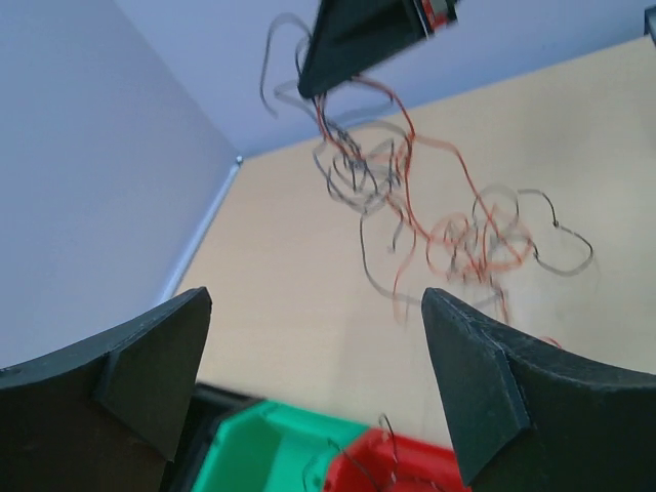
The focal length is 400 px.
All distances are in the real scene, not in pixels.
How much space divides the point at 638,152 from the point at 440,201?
21.1cm

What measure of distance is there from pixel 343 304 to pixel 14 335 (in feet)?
1.386

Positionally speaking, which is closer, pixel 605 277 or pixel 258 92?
pixel 605 277

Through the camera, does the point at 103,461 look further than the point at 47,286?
No

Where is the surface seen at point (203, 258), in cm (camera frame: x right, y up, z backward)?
(-22.4, -1.2, -70.5)

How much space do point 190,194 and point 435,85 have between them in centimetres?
48.3

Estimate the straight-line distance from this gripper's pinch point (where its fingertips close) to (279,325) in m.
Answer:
0.380

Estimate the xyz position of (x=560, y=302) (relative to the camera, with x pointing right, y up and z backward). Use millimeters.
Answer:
(209, -47, -362)

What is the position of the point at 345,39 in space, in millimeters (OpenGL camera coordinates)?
(8, 118, -221)

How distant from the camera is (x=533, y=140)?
1.635ft

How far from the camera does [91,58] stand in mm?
624

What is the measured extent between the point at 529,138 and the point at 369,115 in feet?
0.995

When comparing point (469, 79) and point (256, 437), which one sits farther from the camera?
point (469, 79)

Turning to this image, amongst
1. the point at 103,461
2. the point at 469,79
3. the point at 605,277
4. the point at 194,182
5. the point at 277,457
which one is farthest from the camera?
the point at 194,182

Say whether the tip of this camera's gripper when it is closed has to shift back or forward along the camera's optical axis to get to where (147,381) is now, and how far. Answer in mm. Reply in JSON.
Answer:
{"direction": "back", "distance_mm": 49}

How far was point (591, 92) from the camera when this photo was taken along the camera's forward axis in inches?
19.68

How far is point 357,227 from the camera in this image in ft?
1.837

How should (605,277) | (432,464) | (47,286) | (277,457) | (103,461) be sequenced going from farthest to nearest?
(47,286) > (277,457) > (605,277) > (432,464) > (103,461)

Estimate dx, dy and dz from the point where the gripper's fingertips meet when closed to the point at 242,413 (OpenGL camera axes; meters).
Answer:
(-0.079, -0.138, -0.232)

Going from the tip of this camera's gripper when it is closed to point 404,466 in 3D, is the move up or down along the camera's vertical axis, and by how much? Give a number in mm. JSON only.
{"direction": "down", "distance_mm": 153}

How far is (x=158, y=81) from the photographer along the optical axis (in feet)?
2.389

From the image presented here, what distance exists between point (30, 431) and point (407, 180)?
0.544m

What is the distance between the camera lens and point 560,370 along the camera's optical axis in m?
0.072

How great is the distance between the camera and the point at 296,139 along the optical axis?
0.822 m

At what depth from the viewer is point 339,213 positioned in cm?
59.6

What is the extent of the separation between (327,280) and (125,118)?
0.450m

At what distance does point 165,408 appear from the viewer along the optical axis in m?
0.112
